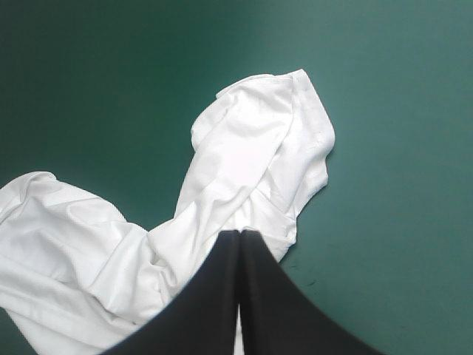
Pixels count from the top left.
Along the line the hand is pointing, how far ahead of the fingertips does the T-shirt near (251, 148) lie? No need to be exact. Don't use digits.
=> twelve inches
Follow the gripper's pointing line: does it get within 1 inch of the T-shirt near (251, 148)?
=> no
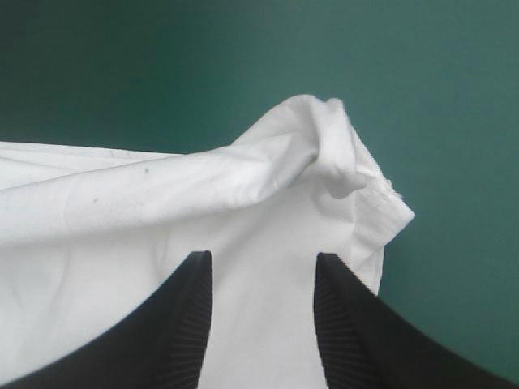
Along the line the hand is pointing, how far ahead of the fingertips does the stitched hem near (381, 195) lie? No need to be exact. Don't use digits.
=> four inches
